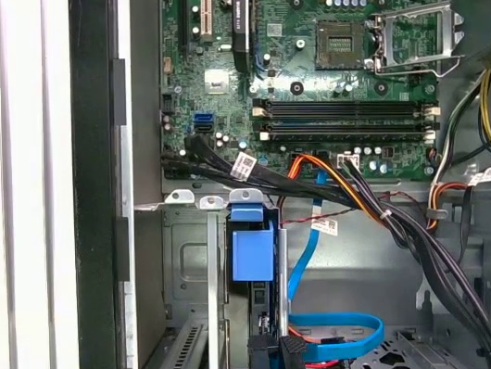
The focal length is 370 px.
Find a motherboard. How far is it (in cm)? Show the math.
Pixel: (270, 76)
Opposite edges: (162, 82), (436, 82)
Apparent size = 436 - 162 = 274 px
True size ~ 24.6 cm
Depth = focal length * true size / apparent size = 370 * 24.6 / 274 = 33.2 cm
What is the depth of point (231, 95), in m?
0.33
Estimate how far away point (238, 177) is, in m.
0.27
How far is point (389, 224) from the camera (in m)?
0.27
